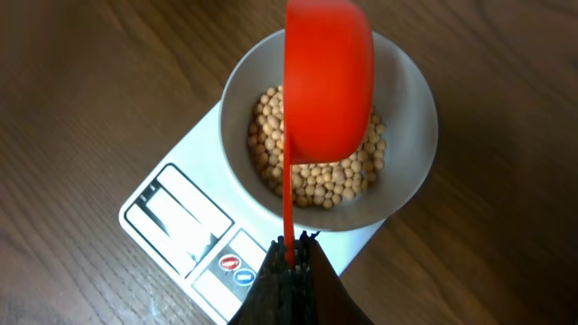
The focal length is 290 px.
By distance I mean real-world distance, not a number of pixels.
the spot at pixel x=61, y=283–the spot at pixel x=85, y=265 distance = 0.8 inches
the spot at pixel x=79, y=88 distance from lens = 10.1 inches
viewer distance to the spot at pixel x=59, y=257 = 9.1 inches
the spot at pixel x=61, y=283 distance from viewpoint = 8.9 inches
the spot at pixel x=184, y=86 distance to camera = 10.1 inches
